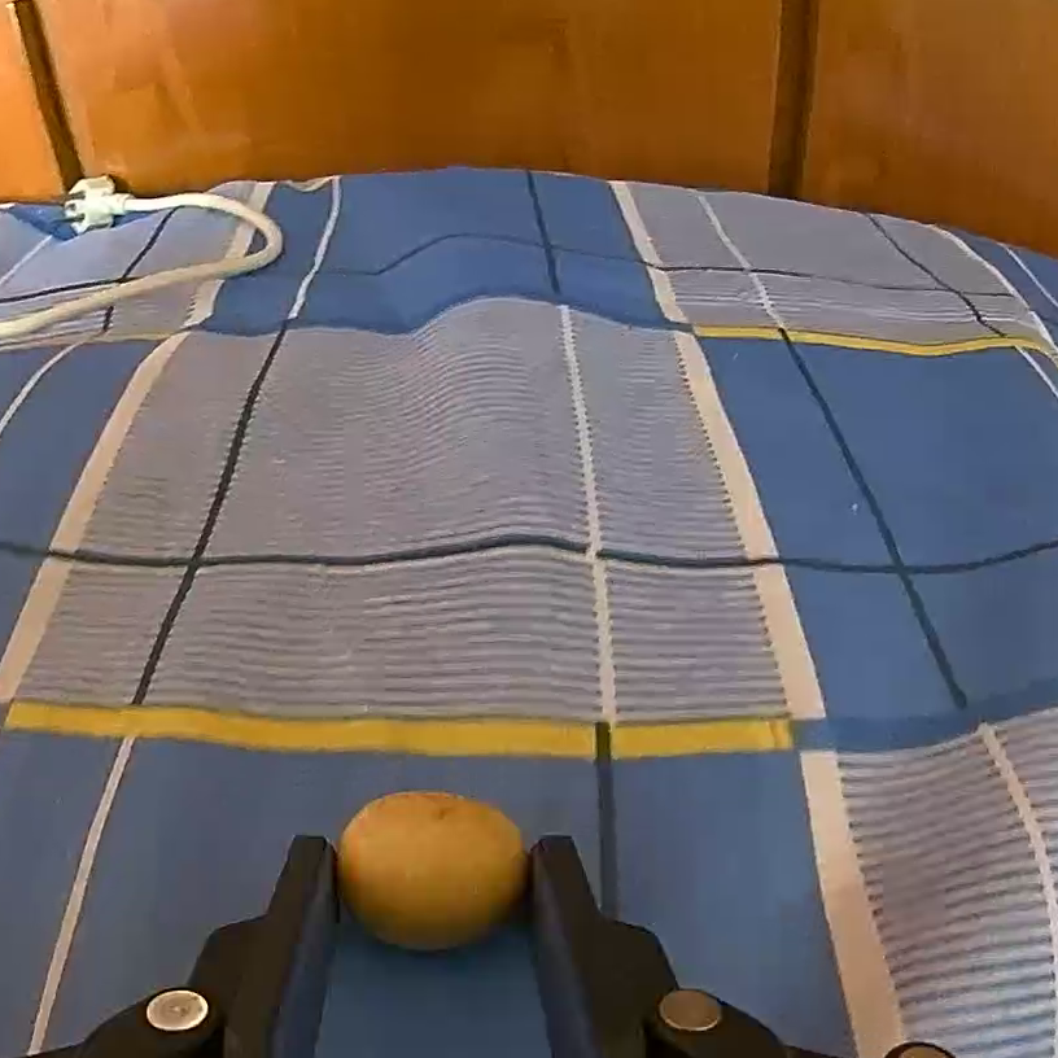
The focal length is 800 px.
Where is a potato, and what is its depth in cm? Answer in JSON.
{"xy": [432, 866], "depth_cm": 10.8}
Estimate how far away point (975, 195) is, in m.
0.310
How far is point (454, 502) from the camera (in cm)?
18.4
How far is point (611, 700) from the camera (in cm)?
14.5
